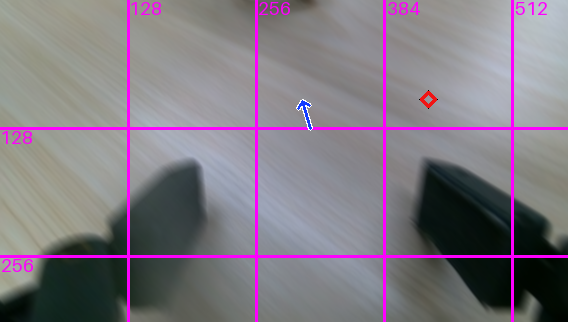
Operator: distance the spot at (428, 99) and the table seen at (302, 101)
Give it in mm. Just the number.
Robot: 57
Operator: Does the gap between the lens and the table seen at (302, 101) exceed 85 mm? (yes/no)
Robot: Yes
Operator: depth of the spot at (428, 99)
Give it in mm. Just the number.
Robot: 134
